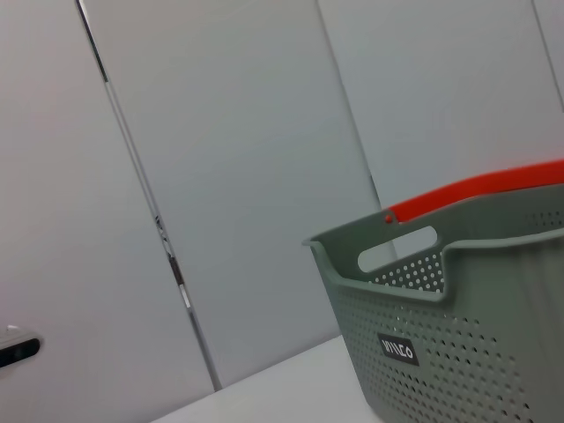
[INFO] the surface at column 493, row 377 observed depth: 344 mm
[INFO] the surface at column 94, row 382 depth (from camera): 786 mm
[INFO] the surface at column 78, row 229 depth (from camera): 780 mm
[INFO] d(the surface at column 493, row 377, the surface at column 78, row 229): 620 mm
